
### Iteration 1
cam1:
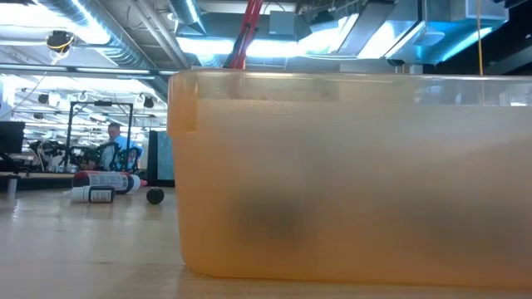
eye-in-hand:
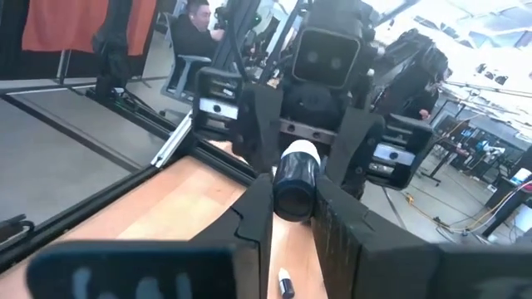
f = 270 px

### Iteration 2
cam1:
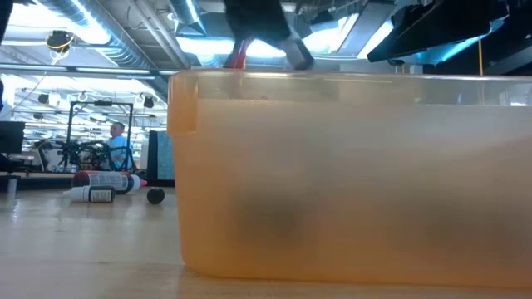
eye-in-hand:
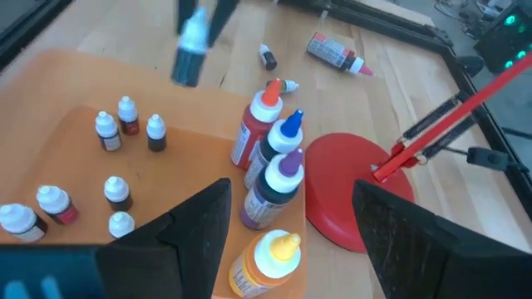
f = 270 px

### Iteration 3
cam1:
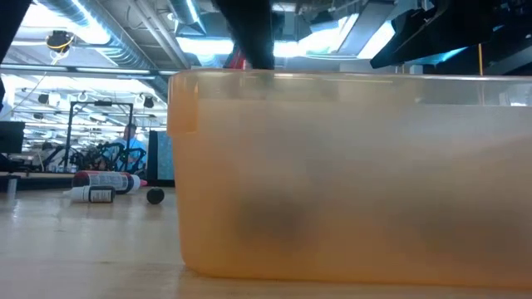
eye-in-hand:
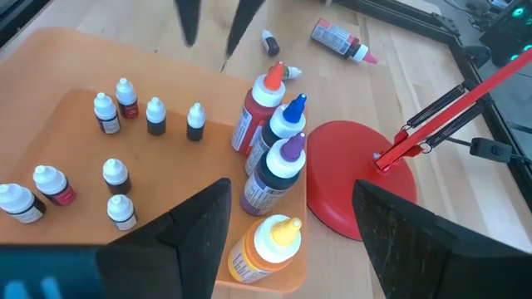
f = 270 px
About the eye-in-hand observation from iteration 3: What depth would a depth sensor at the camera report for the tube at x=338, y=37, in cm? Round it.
About 44 centimeters.
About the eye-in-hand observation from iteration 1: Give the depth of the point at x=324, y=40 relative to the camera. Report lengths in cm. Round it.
About 20 centimeters.
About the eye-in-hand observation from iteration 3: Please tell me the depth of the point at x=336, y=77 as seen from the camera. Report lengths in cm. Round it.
About 43 centimeters.
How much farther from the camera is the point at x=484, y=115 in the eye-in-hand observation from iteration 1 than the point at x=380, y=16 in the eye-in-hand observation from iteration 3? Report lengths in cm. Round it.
405 centimeters.
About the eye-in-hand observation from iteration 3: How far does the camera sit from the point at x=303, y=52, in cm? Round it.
About 44 centimeters.
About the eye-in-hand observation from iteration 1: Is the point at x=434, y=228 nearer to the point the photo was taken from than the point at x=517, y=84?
Yes.
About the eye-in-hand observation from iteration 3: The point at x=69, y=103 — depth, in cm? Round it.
About 27 centimeters.
